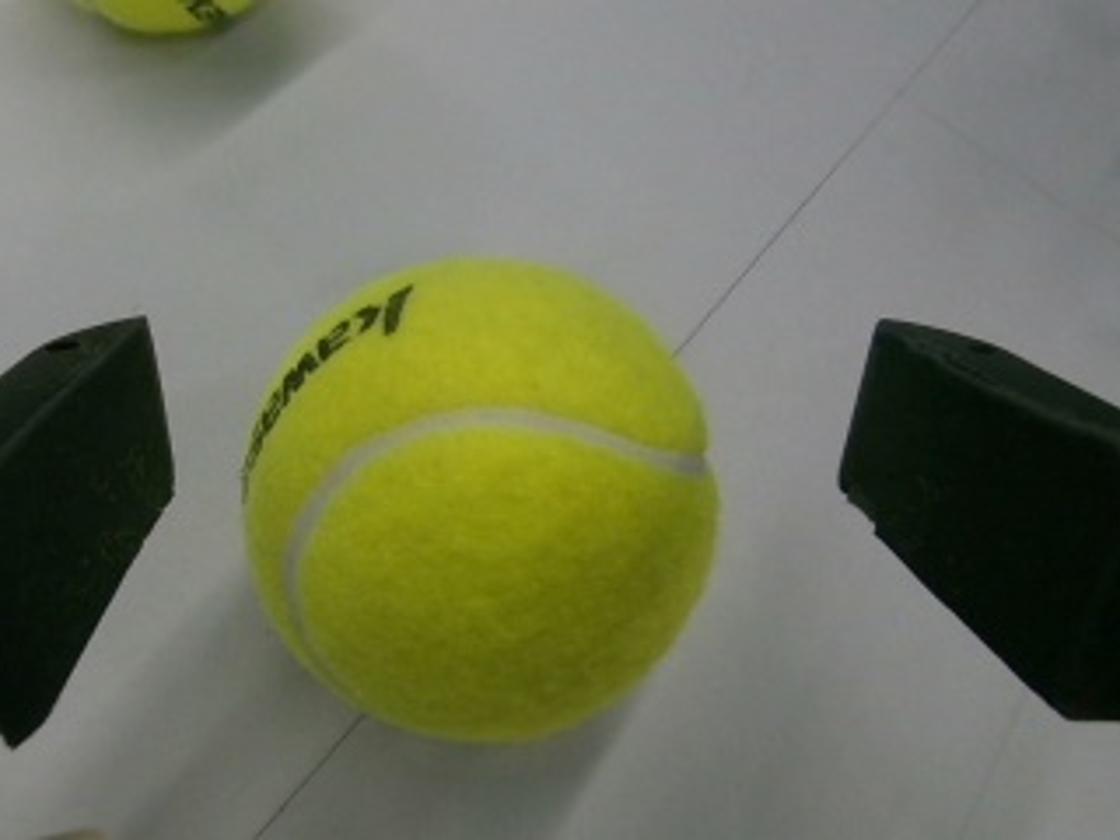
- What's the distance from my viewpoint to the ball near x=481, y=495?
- 8.0 cm
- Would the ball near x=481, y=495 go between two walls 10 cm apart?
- yes
